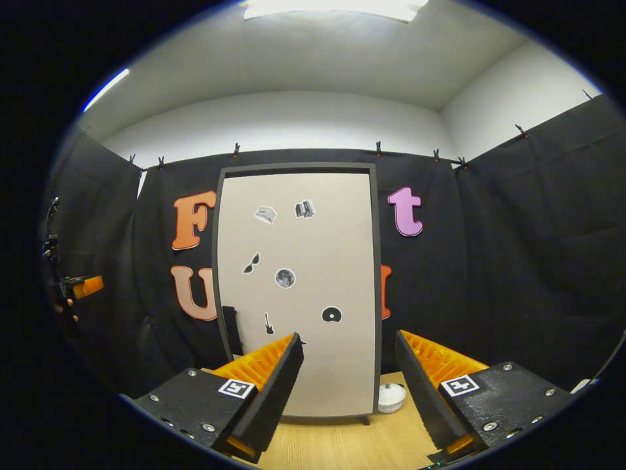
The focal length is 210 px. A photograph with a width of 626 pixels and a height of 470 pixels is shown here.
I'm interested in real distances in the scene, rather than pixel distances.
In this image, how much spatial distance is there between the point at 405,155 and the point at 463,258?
74.6 centimetres

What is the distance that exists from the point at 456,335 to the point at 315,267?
1.04 m

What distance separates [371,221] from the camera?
464 mm

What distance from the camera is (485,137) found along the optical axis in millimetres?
1019

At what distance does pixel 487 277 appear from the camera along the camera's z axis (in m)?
0.76

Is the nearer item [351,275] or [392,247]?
[351,275]

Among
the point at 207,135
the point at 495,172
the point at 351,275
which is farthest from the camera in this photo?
the point at 207,135

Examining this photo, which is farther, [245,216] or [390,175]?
[390,175]

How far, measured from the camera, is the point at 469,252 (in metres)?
0.91

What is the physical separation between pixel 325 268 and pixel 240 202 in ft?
0.88

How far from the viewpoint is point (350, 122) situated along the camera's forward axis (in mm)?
1485

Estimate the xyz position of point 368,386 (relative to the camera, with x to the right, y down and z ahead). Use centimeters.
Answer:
(12.5, 45.9, 40.5)

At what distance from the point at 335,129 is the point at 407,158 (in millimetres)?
728

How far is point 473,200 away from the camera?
2.903ft

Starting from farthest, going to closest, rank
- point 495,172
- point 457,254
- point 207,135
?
1. point 207,135
2. point 457,254
3. point 495,172

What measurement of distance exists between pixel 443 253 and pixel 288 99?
6.177ft

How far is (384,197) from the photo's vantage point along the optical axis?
98.1 cm

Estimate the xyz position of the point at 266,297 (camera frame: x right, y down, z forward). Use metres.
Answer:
(-0.109, 0.158, 0.444)

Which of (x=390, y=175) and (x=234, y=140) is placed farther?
(x=234, y=140)

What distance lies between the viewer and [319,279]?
17.61 inches

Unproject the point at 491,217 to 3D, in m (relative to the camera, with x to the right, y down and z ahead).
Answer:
(0.879, -0.108, 0.757)

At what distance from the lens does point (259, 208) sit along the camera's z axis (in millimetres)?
473

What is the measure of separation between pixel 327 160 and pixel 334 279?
0.77 m
